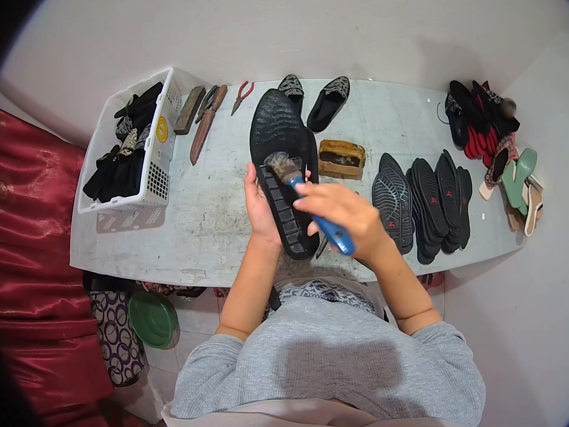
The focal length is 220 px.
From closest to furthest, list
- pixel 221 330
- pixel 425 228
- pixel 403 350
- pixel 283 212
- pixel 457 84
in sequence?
1. pixel 403 350
2. pixel 283 212
3. pixel 221 330
4. pixel 425 228
5. pixel 457 84

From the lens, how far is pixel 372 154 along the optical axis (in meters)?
0.59

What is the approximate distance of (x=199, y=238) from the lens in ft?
1.90

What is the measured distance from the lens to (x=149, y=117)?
1.925 ft

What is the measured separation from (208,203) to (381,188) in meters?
0.48

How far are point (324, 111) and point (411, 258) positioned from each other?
49.7cm

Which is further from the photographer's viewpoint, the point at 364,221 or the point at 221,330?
the point at 221,330

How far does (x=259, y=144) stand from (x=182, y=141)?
503 mm

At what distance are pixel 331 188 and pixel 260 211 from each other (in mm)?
103

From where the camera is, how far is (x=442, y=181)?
50.3 cm

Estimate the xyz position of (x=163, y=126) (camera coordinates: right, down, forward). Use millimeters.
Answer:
(-379, -260, 559)

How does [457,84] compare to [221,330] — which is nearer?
[221,330]

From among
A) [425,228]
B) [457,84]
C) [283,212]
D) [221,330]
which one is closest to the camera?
[283,212]

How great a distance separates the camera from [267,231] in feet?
0.97

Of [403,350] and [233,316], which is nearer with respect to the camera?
[403,350]

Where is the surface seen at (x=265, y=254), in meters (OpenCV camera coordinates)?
(-0.027, 0.058, 0.311)

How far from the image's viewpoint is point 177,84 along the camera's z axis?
639 mm

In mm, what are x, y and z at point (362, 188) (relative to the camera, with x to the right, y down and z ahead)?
(212, -67, 570)

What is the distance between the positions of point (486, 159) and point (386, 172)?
0.45m

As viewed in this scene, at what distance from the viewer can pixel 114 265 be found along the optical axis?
57.7 centimetres

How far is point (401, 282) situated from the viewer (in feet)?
0.88

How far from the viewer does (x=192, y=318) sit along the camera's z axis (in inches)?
48.51

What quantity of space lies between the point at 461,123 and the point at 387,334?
76.9 centimetres
